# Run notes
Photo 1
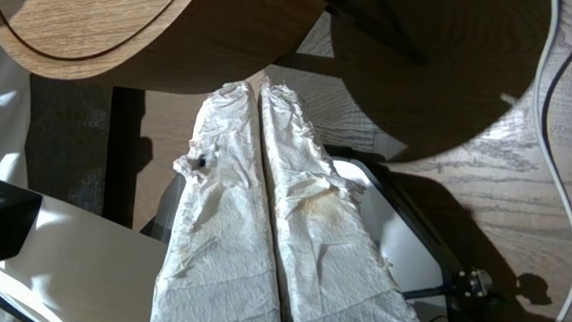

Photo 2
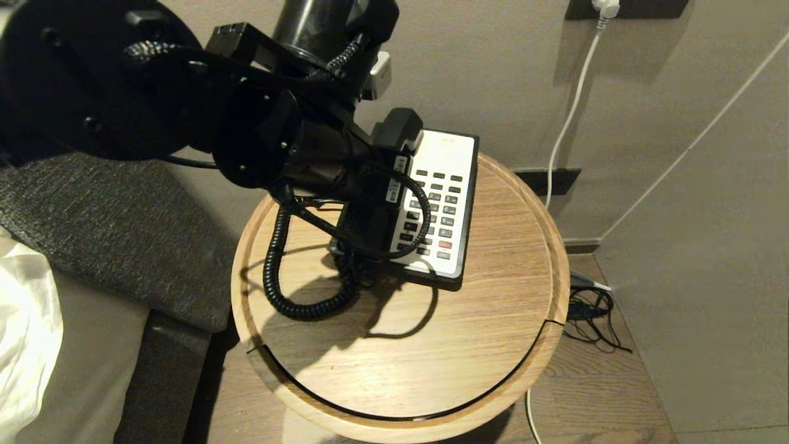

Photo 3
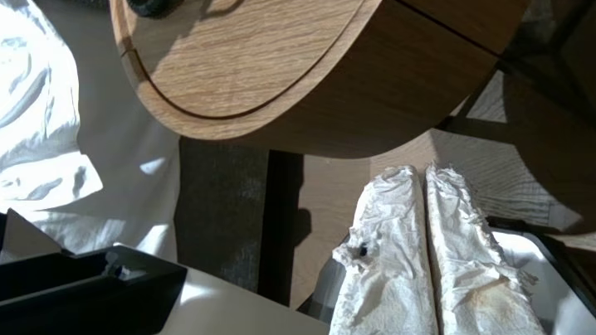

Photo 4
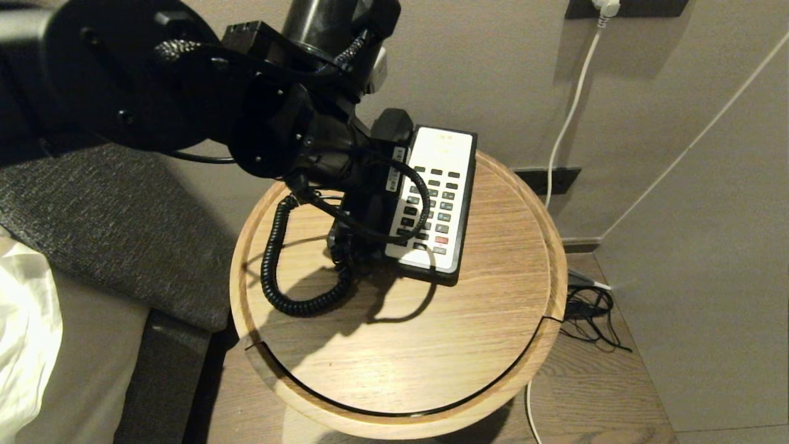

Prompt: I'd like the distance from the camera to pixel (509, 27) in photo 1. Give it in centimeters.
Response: approximately 79.8 centimetres

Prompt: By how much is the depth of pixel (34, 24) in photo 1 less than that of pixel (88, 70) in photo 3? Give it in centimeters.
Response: 40.9 centimetres

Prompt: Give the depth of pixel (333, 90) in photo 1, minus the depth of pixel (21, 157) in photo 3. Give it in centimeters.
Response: 15.1 centimetres

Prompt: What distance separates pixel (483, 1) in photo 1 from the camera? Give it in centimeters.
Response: approximately 81.4 centimetres

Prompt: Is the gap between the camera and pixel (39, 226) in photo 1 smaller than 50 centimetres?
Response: yep

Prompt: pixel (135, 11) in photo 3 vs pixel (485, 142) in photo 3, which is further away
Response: pixel (485, 142) in photo 3

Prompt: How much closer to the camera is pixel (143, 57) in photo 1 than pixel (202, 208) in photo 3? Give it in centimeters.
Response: 64.3 centimetres

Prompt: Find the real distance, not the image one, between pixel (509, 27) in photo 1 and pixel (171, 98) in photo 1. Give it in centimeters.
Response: approximately 68.8 centimetres

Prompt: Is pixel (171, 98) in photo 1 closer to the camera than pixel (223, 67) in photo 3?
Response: nope

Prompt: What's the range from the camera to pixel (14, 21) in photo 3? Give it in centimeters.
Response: approximately 79.2 centimetres

